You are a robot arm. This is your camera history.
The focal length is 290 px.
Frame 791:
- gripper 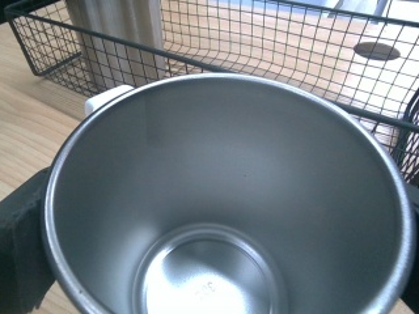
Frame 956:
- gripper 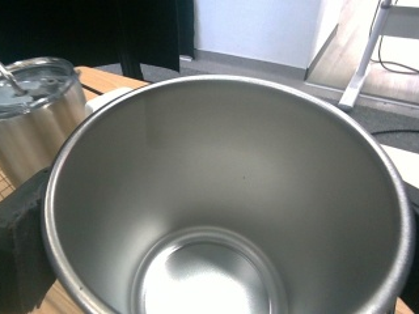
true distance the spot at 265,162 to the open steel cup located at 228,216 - 3cm
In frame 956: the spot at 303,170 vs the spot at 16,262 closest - the spot at 16,262
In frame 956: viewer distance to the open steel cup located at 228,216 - 12cm
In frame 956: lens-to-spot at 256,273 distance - 11cm
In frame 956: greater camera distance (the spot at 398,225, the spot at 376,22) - the spot at 376,22
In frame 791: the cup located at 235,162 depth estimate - 11cm
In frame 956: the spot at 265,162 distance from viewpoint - 10cm
